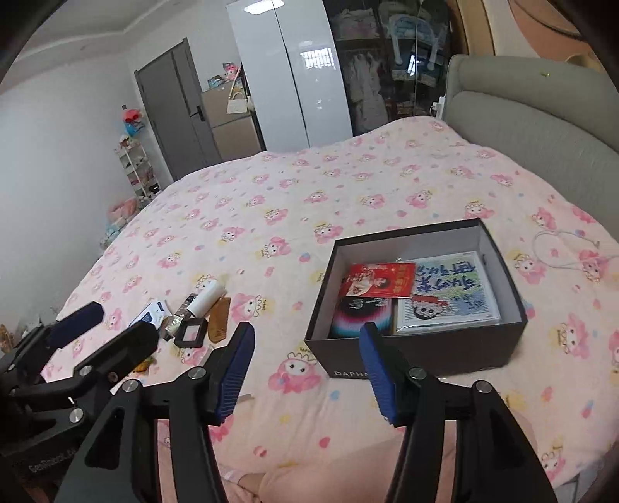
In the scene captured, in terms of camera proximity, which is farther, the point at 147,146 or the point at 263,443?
the point at 147,146

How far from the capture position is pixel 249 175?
1.062m

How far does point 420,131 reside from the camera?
0.907 meters

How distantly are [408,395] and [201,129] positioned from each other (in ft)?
9.661

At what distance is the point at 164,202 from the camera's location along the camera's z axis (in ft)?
3.792

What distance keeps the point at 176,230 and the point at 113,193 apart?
6.072 ft

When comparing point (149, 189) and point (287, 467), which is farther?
point (149, 189)

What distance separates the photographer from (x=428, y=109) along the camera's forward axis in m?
1.512

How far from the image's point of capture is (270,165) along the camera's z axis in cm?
108.3

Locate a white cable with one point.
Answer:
(558,266)

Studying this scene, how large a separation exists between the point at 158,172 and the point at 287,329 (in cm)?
292.8

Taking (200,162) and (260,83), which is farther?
(200,162)

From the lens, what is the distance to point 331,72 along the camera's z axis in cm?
141.0

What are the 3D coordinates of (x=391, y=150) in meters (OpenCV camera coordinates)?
(0.381, -0.506, 0.926)

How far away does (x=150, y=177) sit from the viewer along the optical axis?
2.153 m

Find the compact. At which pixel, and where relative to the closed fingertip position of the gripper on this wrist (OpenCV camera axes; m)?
(192, 333), offset (-0.249, 0.113, 0.336)

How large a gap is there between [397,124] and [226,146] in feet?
5.399

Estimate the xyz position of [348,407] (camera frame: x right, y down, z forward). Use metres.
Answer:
(0.066, 0.220, 0.318)

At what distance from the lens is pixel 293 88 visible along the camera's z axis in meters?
1.531
